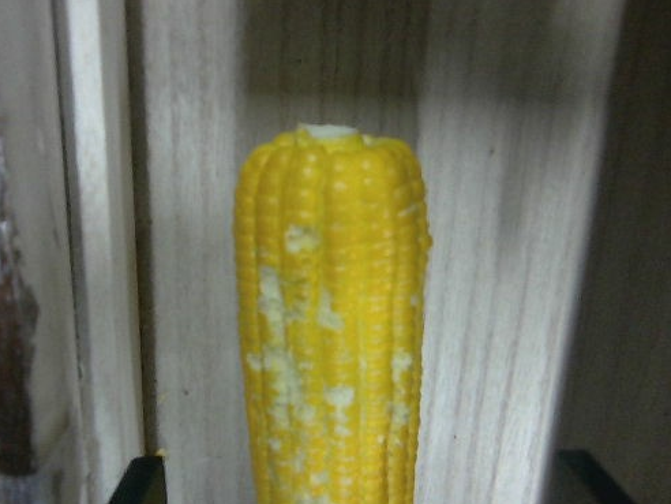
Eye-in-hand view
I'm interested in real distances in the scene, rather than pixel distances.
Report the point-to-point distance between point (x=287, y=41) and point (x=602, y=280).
about 12.8 cm
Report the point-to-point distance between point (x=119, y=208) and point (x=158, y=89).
about 4.3 cm
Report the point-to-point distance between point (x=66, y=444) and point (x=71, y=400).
about 1.0 cm
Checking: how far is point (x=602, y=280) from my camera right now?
about 21.4 cm
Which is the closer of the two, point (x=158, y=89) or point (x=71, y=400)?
point (x=71, y=400)
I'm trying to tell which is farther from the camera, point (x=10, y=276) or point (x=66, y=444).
point (x=66, y=444)
